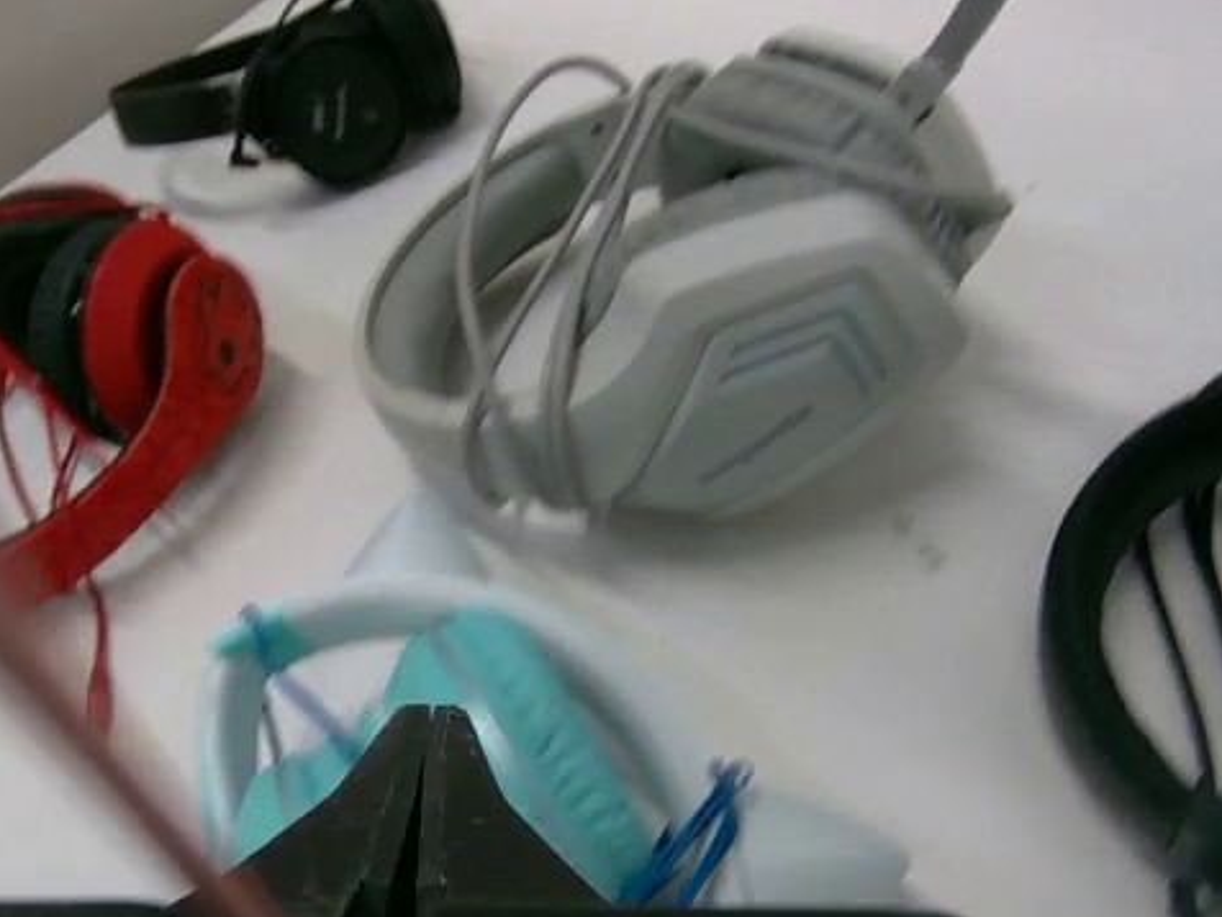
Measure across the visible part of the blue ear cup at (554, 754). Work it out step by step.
Real size ≈ 7.5 cm
Edges: (420, 635), (652, 841)
Size in the image = √((652 - 420)² + (841 - 635)²) = 310 px
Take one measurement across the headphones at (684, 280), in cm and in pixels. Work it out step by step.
Real size ≈ 20.7 cm
Edges: (359, 332), (995, 231)
Size in the image = √((995 - 359)² + (332 - 231)²) = 644 px
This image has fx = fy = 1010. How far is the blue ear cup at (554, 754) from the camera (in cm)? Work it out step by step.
Depth = focal length × real size / size in the image = 1010 × 7.5 / 310 = 24.4 cm
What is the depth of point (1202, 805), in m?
0.214
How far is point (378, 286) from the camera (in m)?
0.378
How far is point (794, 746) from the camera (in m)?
0.283
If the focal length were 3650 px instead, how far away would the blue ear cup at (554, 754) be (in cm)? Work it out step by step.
Depth = focal length × real size / size in the image = 3650 × 7.5 / 310 = 88.3 cm
